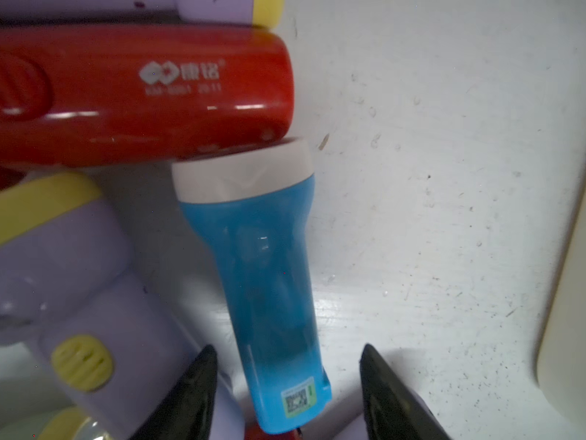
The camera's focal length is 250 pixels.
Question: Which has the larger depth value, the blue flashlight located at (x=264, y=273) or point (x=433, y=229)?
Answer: point (x=433, y=229)

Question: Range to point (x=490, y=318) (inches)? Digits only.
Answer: 7.1

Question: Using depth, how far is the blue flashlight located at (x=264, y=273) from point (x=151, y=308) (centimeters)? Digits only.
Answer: 4.1

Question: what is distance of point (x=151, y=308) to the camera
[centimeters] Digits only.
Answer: 8.5

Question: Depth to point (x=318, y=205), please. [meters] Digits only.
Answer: 0.125

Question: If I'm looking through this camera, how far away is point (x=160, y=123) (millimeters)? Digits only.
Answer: 68

